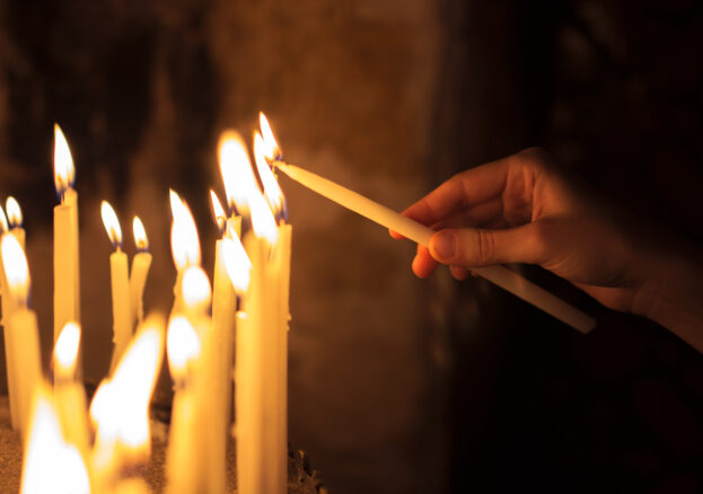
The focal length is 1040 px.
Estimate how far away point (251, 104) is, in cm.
80.7
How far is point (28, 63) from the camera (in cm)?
79.3
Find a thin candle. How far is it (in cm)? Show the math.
Location: (424, 240)
Edges: (278, 161), (594, 324)
Span in the image = √((594 - 278)² + (324 - 161)²) = 356 px
Actual span ≈ 18.5 cm
Depth = focal length · actual span / span in the image = 1040 · 18.5 / 356 = 54.0 cm
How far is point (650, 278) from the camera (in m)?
0.636
